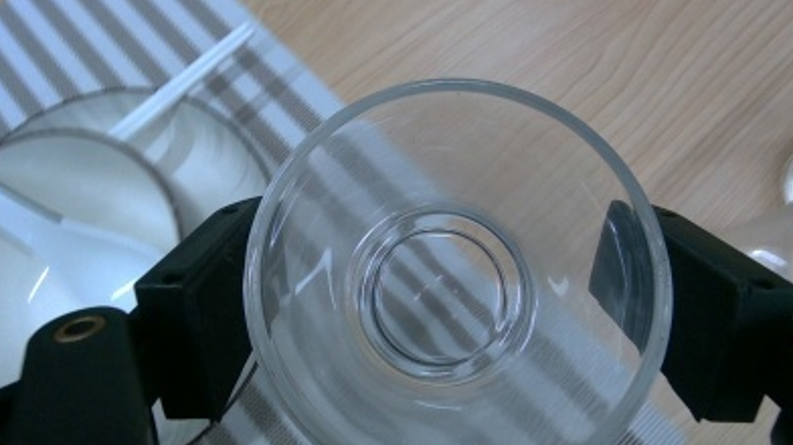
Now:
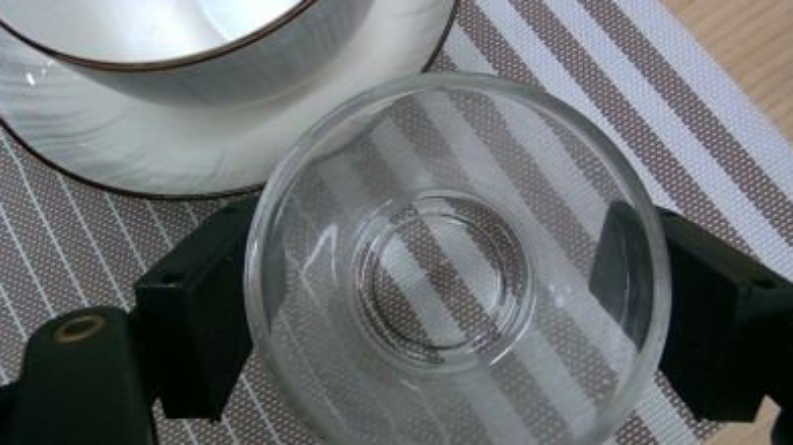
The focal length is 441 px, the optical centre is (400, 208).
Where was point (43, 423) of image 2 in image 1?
on the gripper
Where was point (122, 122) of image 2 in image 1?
hidden
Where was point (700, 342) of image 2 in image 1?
on the gripper
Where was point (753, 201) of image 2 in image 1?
[555, 388]
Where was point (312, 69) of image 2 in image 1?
hidden
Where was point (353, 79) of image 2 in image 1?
hidden
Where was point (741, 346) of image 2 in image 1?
on the gripper
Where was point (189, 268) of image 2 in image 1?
on the gripper
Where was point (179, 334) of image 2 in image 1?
on the gripper
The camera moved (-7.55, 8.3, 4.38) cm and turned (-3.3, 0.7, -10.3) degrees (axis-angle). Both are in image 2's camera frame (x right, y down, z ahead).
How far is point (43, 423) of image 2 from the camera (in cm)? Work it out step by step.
Match in image 1: it moves with the camera, so can't triangulate
Depth ≈ 5.0 cm
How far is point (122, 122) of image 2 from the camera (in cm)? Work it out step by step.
Match in image 1: hidden, so can't triangulate
Depth ≈ 17.1 cm
